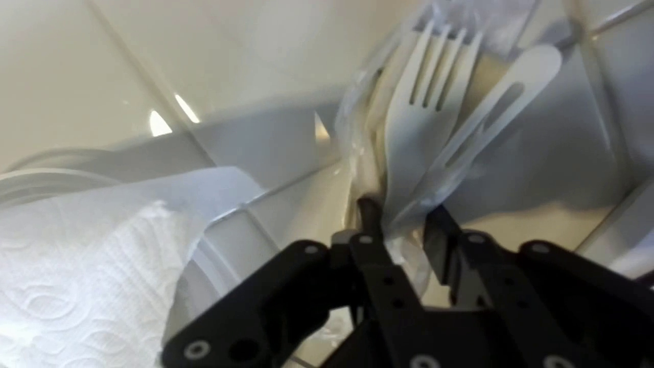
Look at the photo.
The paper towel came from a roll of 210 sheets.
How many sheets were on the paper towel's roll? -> 210 sheets
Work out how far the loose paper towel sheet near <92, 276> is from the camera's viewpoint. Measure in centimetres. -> 13.7 cm
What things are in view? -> A black gripper, a white fork and another white utensil in a clear wrapper, a paper towel, a clear round plastic item and a tiled surface are in view.
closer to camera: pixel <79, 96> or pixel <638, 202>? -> Pixel <638, 202>
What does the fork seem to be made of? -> White plastic
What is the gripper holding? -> The gripper is holding white cutlery in a clear wrapper.
